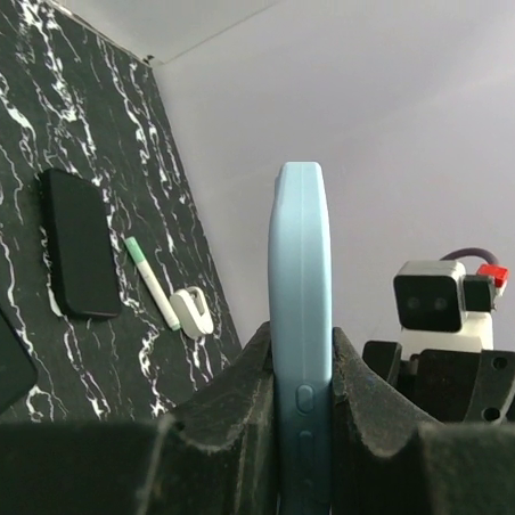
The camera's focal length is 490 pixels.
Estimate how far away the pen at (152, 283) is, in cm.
57.9
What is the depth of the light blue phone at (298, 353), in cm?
10.1
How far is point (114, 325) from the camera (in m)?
0.508
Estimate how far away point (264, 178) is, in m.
0.792
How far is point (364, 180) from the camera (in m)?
0.749
